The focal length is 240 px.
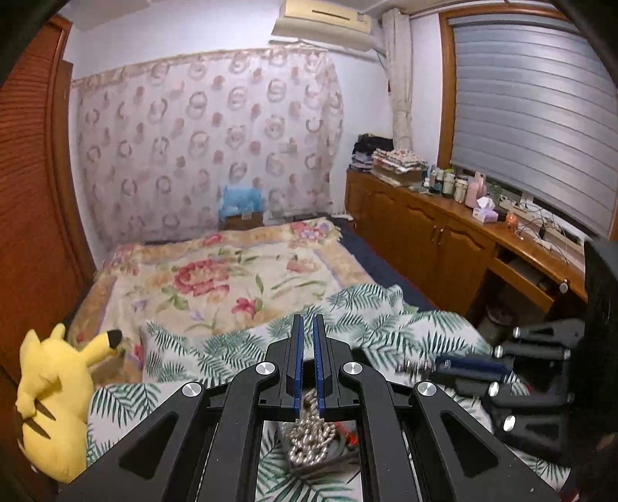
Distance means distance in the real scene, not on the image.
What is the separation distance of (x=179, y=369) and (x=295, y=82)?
2070 millimetres

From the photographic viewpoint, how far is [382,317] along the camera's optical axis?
668 mm

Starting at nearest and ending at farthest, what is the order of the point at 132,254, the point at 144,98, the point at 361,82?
1. the point at 132,254
2. the point at 144,98
3. the point at 361,82

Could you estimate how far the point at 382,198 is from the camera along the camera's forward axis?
1750 millimetres

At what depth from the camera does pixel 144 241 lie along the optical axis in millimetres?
1718

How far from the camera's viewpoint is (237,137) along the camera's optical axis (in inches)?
65.38

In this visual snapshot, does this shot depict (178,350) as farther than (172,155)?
No

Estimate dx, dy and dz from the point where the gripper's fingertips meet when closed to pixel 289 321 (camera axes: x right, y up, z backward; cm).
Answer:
(-6.2, -14.9, -60.2)

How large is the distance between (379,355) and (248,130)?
6.190ft

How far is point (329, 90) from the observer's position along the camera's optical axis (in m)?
1.66

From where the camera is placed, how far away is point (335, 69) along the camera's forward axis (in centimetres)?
157.9

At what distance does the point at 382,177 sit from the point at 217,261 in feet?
4.50

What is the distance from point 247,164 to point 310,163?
54.8 centimetres

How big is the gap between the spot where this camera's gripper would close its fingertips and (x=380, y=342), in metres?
0.28

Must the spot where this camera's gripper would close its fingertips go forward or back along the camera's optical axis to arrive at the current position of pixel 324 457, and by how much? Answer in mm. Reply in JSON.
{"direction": "forward", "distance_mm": 47}

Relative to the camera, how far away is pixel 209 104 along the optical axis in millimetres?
1427

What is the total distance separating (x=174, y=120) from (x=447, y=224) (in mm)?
2055

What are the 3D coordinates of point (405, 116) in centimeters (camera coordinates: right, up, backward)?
(83.6, 126.0, -164.4)

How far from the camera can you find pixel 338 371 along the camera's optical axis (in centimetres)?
8.1

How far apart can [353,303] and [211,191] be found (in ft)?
5.28

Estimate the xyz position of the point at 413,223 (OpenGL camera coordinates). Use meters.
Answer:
(0.708, 0.270, -1.485)

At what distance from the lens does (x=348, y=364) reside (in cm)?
8.1

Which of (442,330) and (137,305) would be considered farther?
(137,305)

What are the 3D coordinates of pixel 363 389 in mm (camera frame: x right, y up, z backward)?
(18, -41, -69)

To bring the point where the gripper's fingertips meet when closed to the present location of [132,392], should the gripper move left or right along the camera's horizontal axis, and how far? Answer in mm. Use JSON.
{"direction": "left", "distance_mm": 263}

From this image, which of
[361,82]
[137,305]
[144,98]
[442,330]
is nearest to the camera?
[442,330]

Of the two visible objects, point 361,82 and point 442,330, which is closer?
point 442,330
